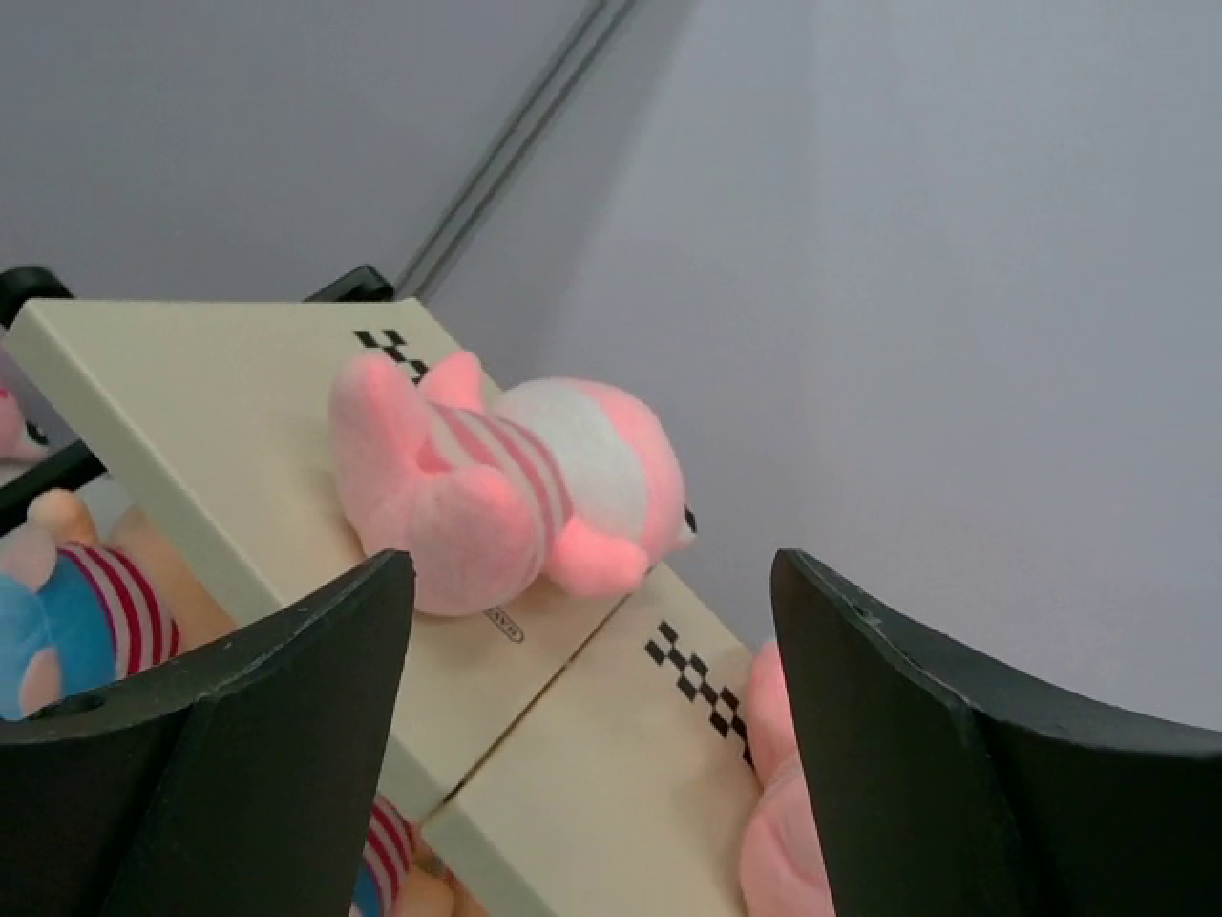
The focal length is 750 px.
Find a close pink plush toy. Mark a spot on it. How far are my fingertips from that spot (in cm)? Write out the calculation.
Where the fingertips would meet: at (592, 566), depth ≈ 14.9 cm
Close pink plush toy: at (554, 478), depth ≈ 28.4 cm
Forward = object depth - fingertip depth = 28.4 - 14.9 = 13.5 cm
Right of the fingertips ≈ -1.8 cm
Down from the fingertips ≈ -1.5 cm
Total distance = √(forward² + right² + down²) = √(13.5² + (-1.8)² + (-1.5)²) = 13.7 cm
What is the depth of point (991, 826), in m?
0.067
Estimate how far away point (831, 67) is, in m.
0.596
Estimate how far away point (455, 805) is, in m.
0.236
